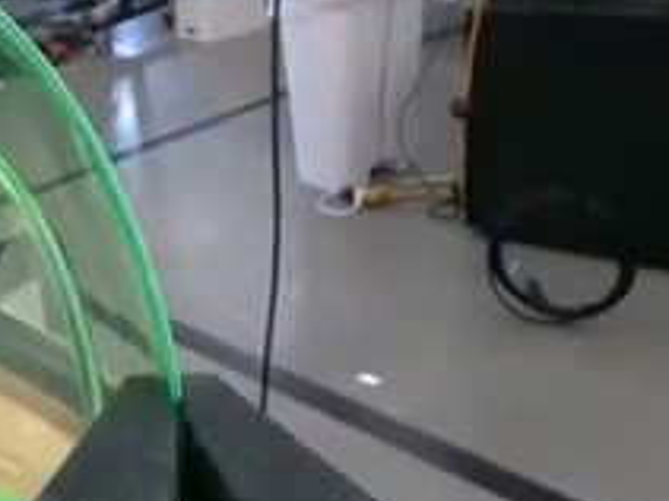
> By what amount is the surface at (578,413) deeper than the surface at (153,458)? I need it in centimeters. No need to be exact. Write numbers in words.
One hundred eighty-nine centimetres
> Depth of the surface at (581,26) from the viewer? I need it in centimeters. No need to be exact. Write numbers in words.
Two hundred twenty-seven centimetres
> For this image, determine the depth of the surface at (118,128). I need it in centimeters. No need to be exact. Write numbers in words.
Three hundred fifty-eight centimetres
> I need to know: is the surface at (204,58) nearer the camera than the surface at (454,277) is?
Nope
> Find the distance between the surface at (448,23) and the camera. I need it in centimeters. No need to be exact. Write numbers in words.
Three hundred sixty-five centimetres
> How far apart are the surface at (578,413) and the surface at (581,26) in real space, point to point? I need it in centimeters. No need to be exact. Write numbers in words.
Eighty-one centimetres
